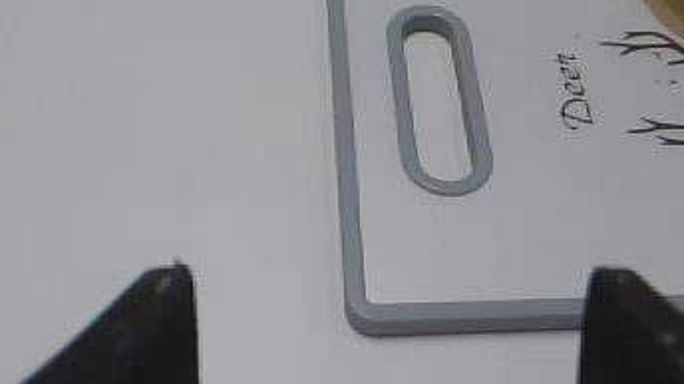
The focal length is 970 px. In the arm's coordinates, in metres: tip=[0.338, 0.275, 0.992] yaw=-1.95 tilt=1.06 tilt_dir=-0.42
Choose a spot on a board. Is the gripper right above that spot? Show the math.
Board: at (366, 134)
Where the gripper would land: below the picture
Offset right in the picture ≈ 0.011 m
Offset up in the picture ≈ 0.207 m
Picture right, in the arm's axes = (cos(yaw), sin(yaw)) = (cos(-1.95), sin(-1.95)) = (-0.370, -0.929)
Picture up, in the arm's axes = (-sin(yaw), cos(yaw)) = (0.929, -0.370)
Move = offset right * picture right + offset up * picture up = 0.011 * (-0.370, -0.929) + 0.207 * (0.929, -0.370) = (0.188, -0.087) m
Goal = tip + move = (0.338, 0.275) + (0.188, -0.087) = (0.526, 0.188) m
Distance to move = sqrt(0.188^2 + (-0.087)^2) = 0.207 m
Lined up (within 0.02 m)? 0.207 >= 0.02, so no
